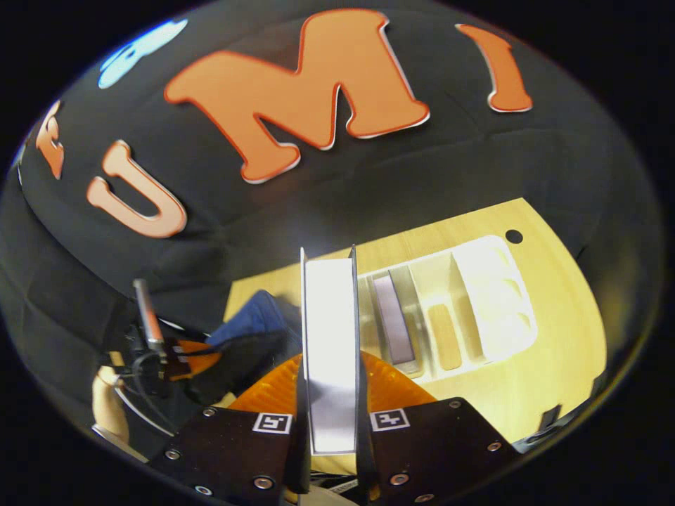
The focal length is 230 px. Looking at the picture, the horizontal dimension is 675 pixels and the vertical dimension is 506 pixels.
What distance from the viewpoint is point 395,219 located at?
1.919 feet

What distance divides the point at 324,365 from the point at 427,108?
44.4cm

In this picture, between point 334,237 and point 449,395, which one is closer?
point 449,395

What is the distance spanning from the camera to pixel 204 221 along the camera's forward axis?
1.488 ft

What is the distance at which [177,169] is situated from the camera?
0.325 m

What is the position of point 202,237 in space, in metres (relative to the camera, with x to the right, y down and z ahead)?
(-0.336, -0.047, 0.486)

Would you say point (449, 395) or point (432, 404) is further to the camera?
point (449, 395)

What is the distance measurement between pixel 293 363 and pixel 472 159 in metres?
0.547

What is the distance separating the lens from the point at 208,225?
46.7cm

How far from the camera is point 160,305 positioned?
57.2cm

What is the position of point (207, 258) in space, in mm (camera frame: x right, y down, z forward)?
(-355, 15, 543)

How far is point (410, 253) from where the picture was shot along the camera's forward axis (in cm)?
64.5

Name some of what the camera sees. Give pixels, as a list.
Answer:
- desk [539, 394]

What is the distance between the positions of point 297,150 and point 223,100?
17.2cm

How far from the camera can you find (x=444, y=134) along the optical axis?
349 mm

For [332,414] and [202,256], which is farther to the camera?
[202,256]

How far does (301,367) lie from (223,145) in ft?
1.303

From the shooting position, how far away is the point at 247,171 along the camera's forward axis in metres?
0.373
